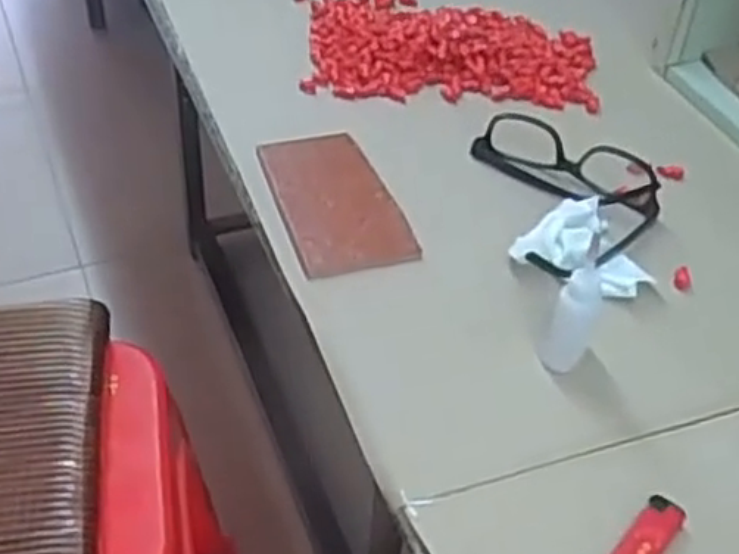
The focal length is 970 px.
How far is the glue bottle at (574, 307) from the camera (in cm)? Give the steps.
Edge pixels: (596, 239), (552, 373)
True span ≈ 7.7 cm
Apparent span = √((596 - 552)² + (373 - 239)²) = 141 px
Distance from the camera = focal length · true span / apparent span = 970 · 7.7 / 141 = 53.0 cm
